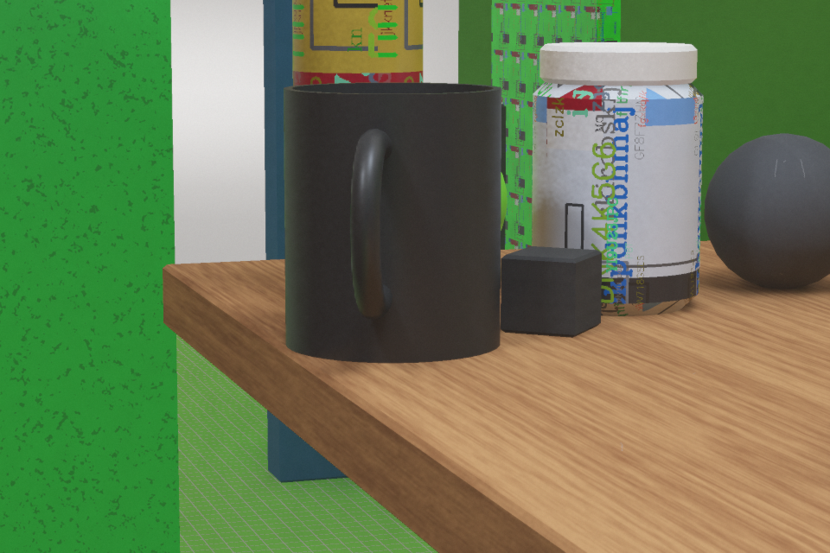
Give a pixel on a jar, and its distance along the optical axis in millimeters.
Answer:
(622,168), 794 millimeters

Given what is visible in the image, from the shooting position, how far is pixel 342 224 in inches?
27.84

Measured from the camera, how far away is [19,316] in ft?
7.497

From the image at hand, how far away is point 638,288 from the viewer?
2.628 ft

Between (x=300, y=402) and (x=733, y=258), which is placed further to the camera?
(x=733, y=258)

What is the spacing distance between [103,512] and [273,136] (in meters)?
1.019

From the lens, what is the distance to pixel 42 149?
226.7cm

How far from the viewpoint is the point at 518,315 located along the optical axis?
0.767 m

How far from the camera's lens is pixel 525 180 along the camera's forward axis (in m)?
3.456

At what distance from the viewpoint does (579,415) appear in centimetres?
62.7

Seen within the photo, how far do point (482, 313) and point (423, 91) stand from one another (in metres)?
0.097

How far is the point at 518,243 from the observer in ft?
11.486

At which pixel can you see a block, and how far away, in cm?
(551, 291), 76.0 cm

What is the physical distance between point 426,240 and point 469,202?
2.1cm

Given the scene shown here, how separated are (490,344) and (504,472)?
179 millimetres

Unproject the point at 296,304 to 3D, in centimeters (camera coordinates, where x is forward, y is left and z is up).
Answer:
(72.8, 4.2, -1.0)

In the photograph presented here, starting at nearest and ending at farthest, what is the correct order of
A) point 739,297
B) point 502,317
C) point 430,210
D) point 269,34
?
point 430,210, point 502,317, point 739,297, point 269,34

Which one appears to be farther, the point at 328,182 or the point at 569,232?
the point at 569,232

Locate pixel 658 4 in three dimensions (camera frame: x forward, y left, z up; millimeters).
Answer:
(4948, -591, 660)
